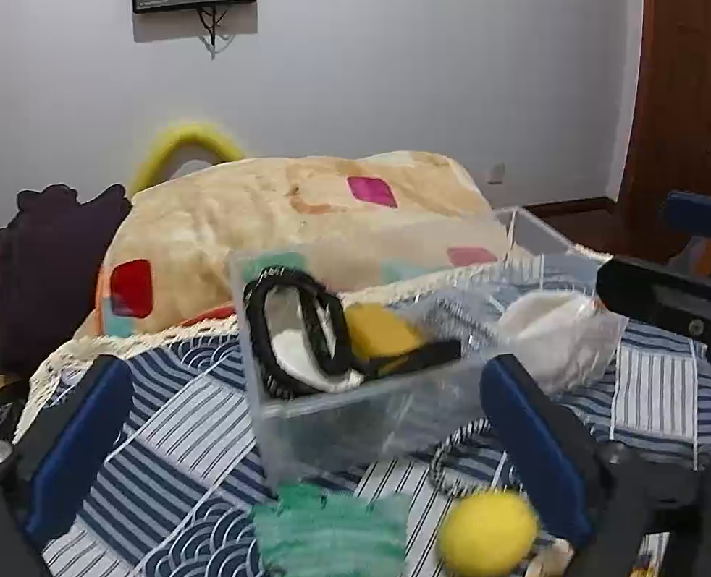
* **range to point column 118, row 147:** 130.9 centimetres.
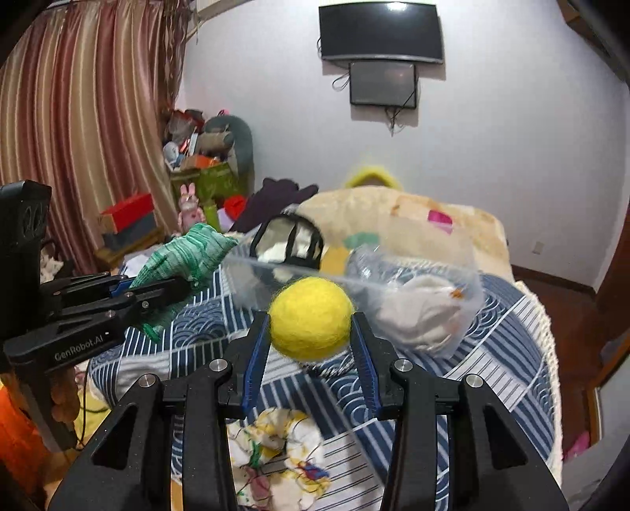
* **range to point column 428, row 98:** 104.9 centimetres.
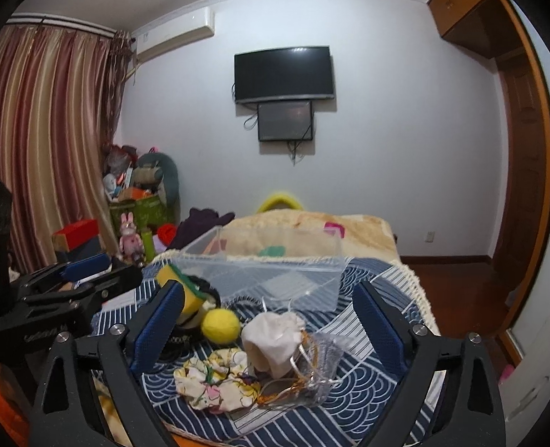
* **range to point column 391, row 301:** 26.5 centimetres.
